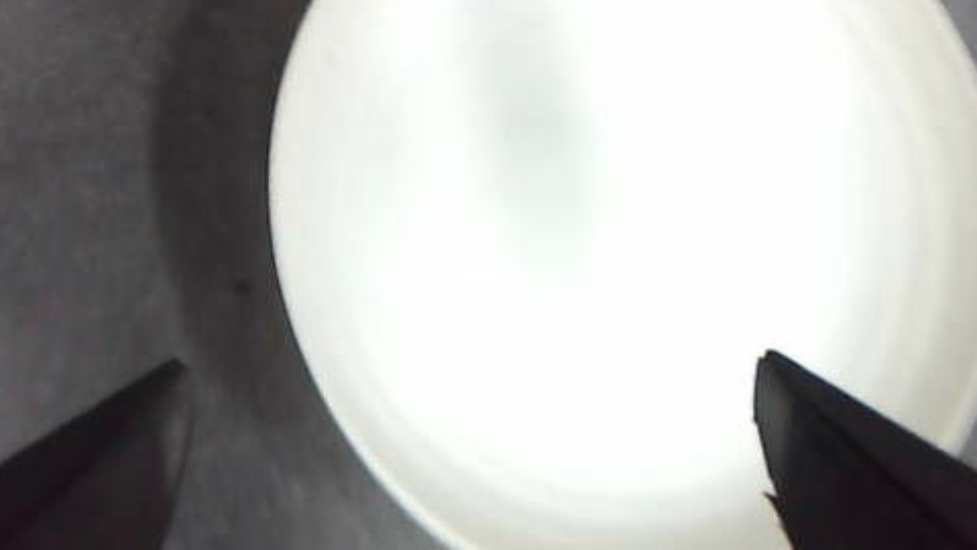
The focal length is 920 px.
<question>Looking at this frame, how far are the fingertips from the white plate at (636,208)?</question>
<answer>Approximately 0.147 meters</answer>
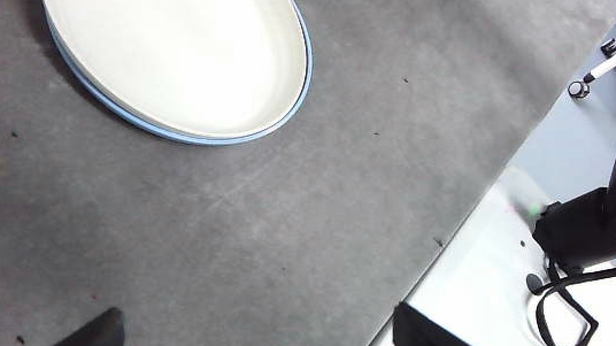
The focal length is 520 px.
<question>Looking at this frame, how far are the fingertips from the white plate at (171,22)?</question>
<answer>Approximately 0.324 meters</answer>
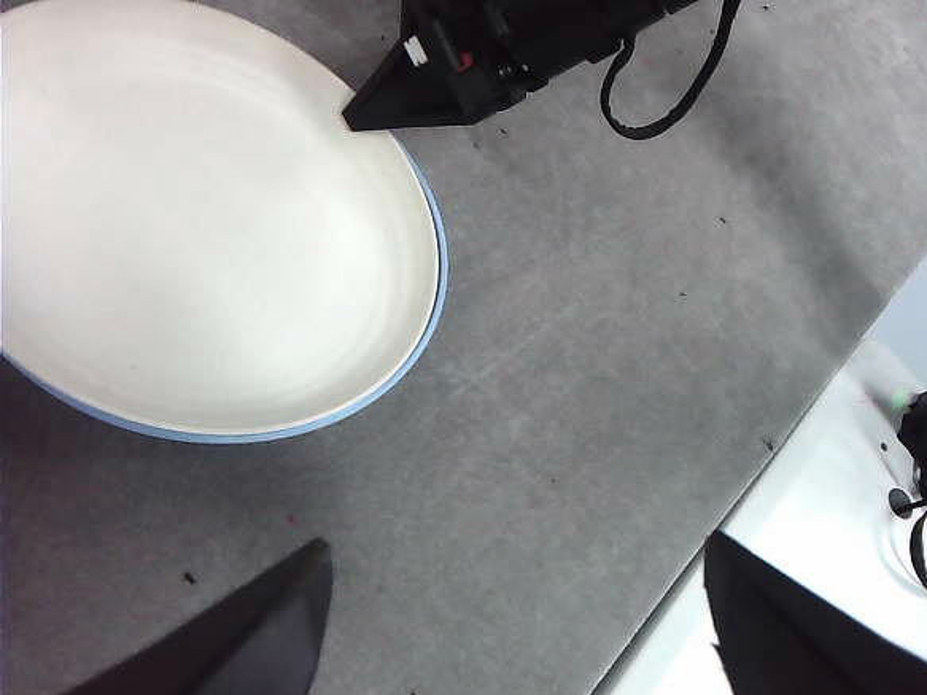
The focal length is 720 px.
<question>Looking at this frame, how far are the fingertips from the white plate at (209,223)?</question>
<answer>Approximately 0.245 meters</answer>
